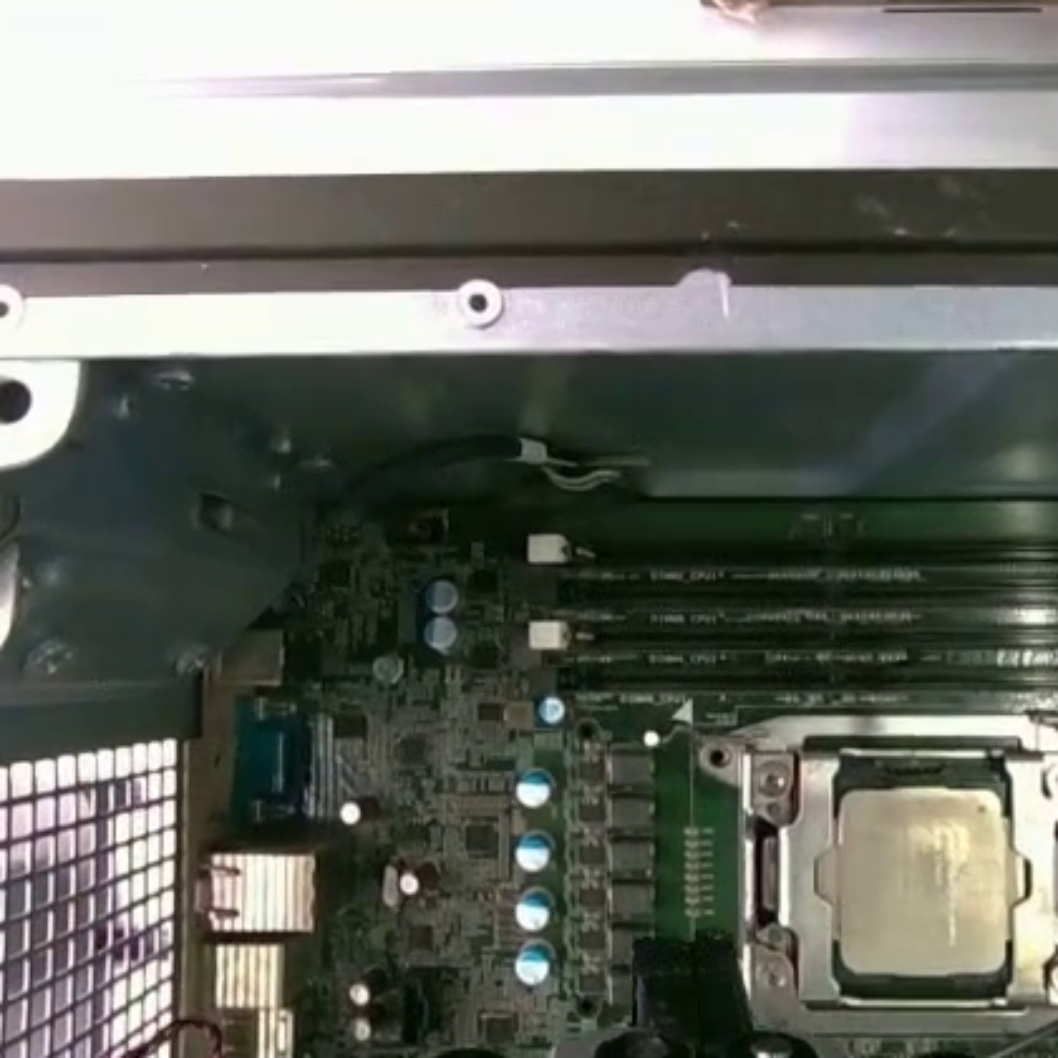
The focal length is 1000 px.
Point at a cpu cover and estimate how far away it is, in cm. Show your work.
Position in the image: (782, 880)
Edges: (914, 716), (914, 1039)
Size in pixels = 1039 − 716 = 323 px
True size ≈ 7.7 cm
Depth = focal length × true size / size in pixels = 1000 × 7.7 / 323 = 23.8 cm
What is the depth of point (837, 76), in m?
0.28
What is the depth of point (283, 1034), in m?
0.23
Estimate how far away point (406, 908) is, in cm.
24.5
